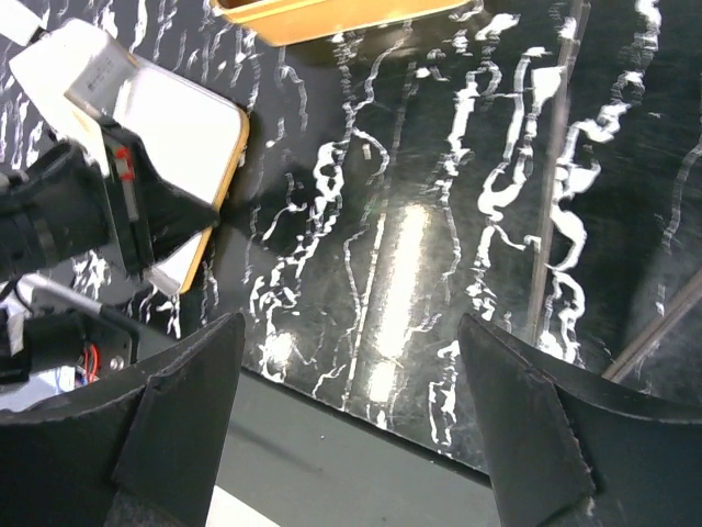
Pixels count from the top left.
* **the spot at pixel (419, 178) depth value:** 12 inches
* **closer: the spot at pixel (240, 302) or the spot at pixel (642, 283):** the spot at pixel (642, 283)
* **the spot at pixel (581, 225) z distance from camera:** 10 inches
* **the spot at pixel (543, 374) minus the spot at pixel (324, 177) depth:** -10 inches
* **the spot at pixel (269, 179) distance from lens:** 14 inches
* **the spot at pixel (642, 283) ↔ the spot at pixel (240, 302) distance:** 12 inches
